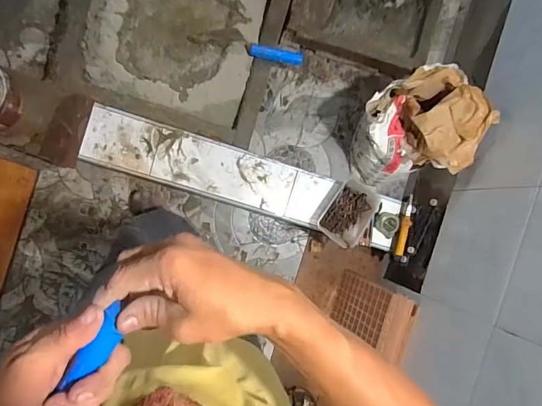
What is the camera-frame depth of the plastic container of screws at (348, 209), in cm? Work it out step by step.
Edges: (368, 186), (333, 242)
Real size parallel to the image plane ≈ 18.9 cm
Size in pixels = √((368 − 333)² + (242 − 186)²) = 66 px
Focal length ≈ 400 px
Depth = focal length × real size / size in pixels = 400 × 18.9 / 66 = 114.5 cm
